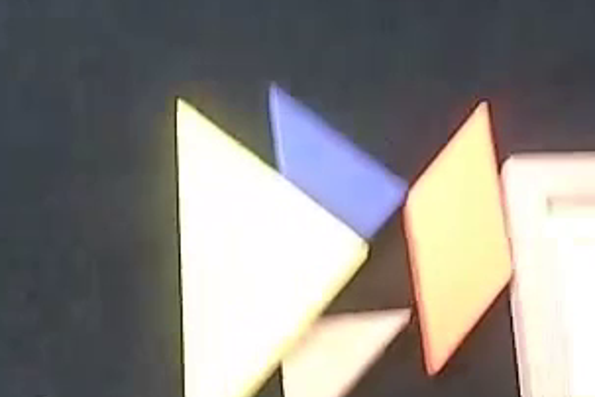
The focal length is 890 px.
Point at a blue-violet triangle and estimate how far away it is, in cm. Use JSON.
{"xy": [324, 164], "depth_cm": 24.1}
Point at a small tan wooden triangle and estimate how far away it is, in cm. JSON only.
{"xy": [328, 364], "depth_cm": 23.1}
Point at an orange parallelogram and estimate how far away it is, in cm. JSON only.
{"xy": [456, 236], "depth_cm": 23.7}
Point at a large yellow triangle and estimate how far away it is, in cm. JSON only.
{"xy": [242, 266], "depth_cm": 23.5}
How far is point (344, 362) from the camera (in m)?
0.231
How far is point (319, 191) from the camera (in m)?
0.239
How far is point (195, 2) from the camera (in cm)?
24.9
